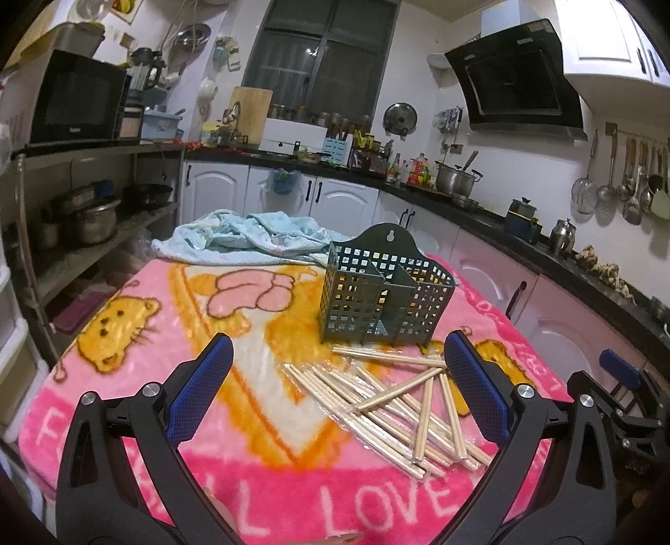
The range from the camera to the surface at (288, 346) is 31.9 cm.
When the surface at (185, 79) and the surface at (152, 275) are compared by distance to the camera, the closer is the surface at (152, 275).
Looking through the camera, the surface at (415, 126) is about 192.8 cm away.
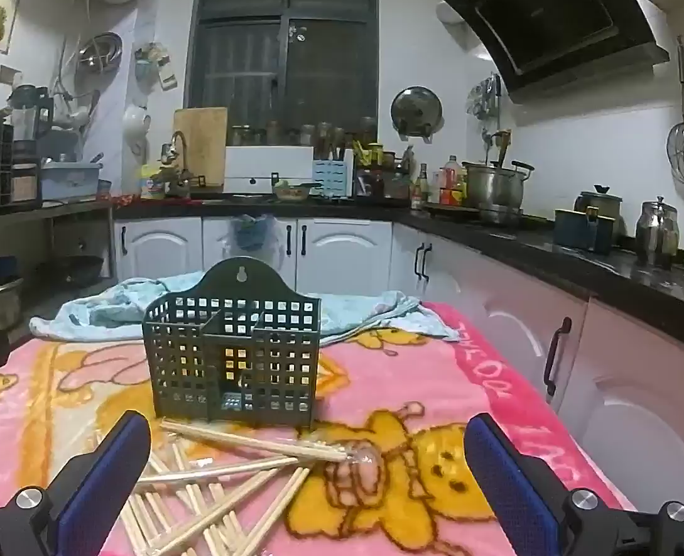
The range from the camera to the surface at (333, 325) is 62.6 cm.
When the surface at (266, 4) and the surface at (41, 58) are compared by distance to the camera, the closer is the surface at (41, 58).
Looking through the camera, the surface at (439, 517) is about 25.6 cm away.
